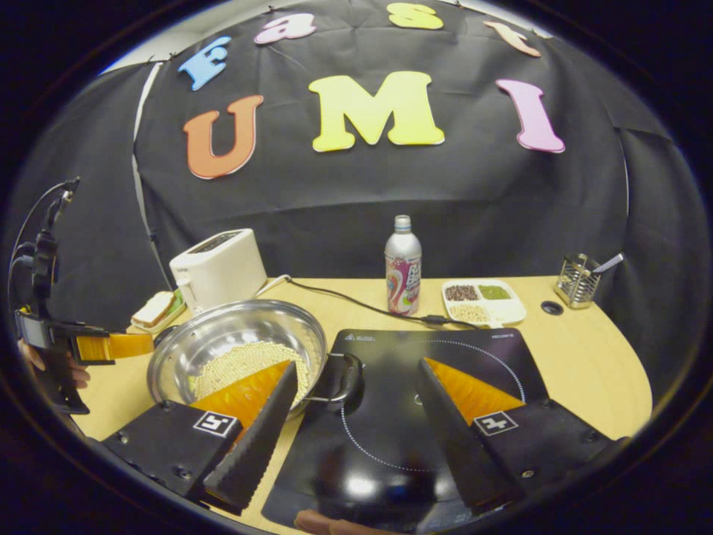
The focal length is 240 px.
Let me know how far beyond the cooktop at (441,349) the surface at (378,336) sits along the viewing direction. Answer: The surface at (378,336) sits 4.3 cm further back.
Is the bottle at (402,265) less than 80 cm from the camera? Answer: Yes
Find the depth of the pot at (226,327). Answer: That's 33.4 cm.
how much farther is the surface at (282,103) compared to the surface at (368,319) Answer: Roughly 8.0 cm farther from the camera.
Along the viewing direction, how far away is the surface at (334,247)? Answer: 70.4 cm or so.
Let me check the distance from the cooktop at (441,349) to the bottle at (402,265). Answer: Best guess: 17.6 cm.
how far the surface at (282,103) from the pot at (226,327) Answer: That's roughly 70.0 cm.
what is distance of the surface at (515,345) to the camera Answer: The camera is 25.4 cm from the surface at (515,345).
